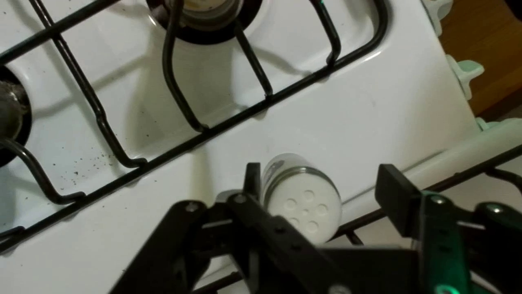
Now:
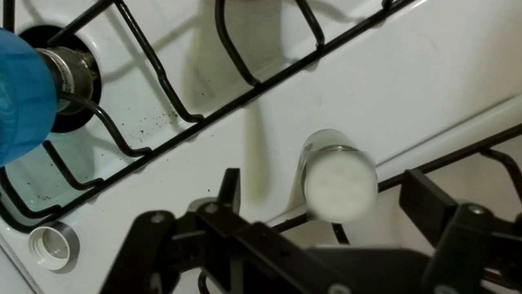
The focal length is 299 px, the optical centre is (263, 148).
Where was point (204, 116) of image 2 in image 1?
[148, 159]
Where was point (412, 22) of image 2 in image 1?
[353, 79]
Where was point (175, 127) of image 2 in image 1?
[116, 169]
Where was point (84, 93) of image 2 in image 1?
[10, 129]
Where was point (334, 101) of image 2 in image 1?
[282, 150]
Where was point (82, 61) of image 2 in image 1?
[11, 93]
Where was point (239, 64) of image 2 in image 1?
[185, 110]
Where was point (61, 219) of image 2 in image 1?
out of view
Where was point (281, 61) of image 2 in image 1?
[231, 107]
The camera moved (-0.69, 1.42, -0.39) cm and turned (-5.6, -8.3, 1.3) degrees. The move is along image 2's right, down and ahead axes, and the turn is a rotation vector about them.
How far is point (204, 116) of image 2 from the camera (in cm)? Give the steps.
Match in image 1: (148, 159)
Lens distortion: small
With the camera's turn undone = (148, 159) rotated by (5.6, 8.3, -1.3) degrees = (195, 132)
Disparity in y = 132 - 116 = 16 px
Pixels from centre = 132 - 148 = -16 px
Depth = (focal length * move down - pixels from centre * move ahead) / disparity = (299 * 1.42 - (-16) * (-0.39)) / 16 = (424.58 - 6.24) / 16 = 418.34 / 16 = 26.1 cm
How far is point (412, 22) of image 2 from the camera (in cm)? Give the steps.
Match in image 1: (353, 79)
Lens distortion: small
With the camera's turn undone = (353, 79) rotated by (5.6, 8.3, -1.3) degrees = (404, 40)
Disparity in y = 40 - 22 = 18 px
Pixels from centre = 40 - 148 = -108 px
Depth = (focal length * move down - pixels from centre * move ahead) / disparity = (299 * 1.42 - (-108) * (-0.39)) / 18 = (424.58 - 42.12) / 18 = 382.46 / 18 = 21.2 cm
